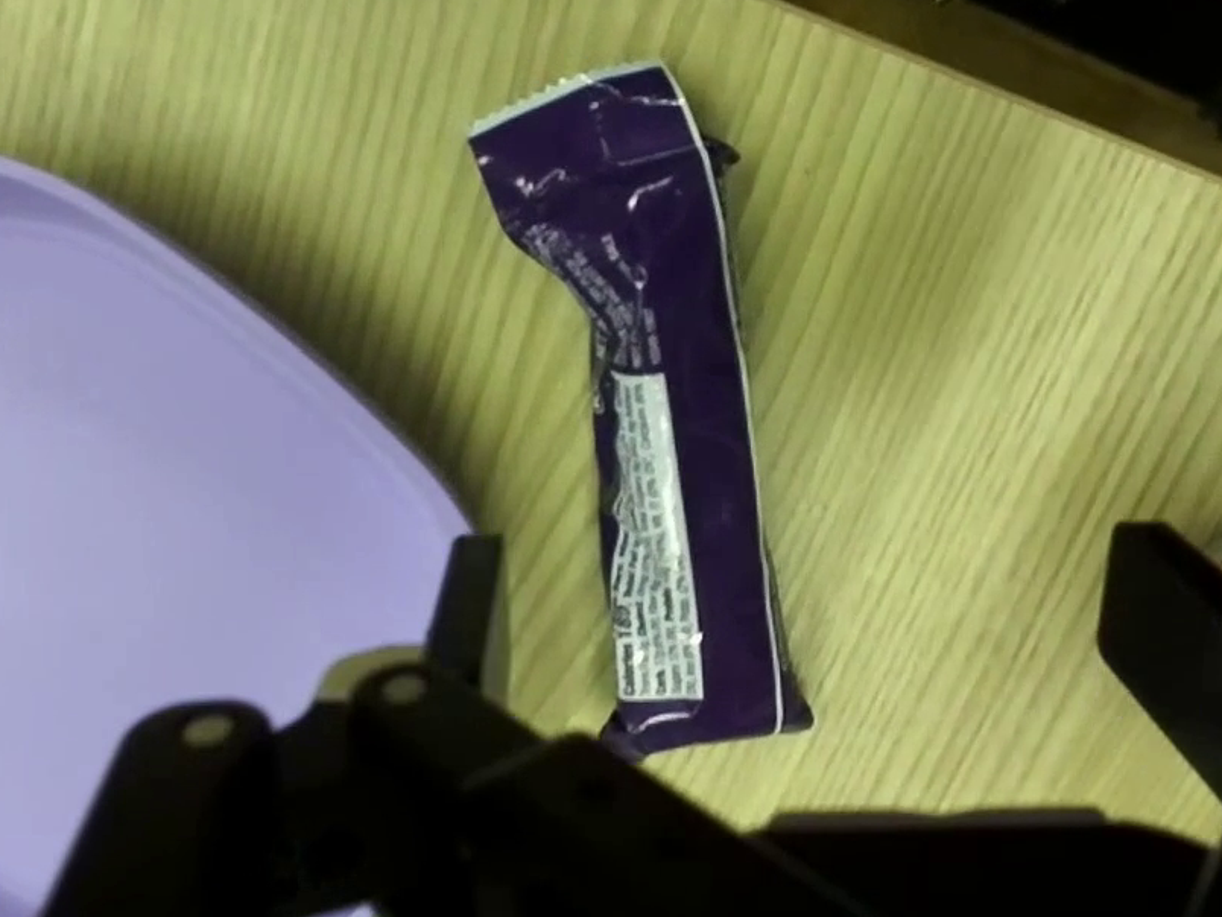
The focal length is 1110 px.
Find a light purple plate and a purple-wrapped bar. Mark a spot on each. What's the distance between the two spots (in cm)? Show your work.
Light purple plate: at (17, 504), depth ≈ 25.0 cm
Purple-wrapped bar: at (598, 161), depth ≈ 20.6 cm
Offset across the image ≈ 14.6 cm
Depth offset = 25.0 - 20.6 = 4.4 cm
Distance = sqrt(offset across the image^2 + depth offset^2) = sqrt(14.6^2 + 4.4^2) = 15.2 cm
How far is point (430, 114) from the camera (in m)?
0.224
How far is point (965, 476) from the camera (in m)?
0.239
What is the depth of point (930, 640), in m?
0.249
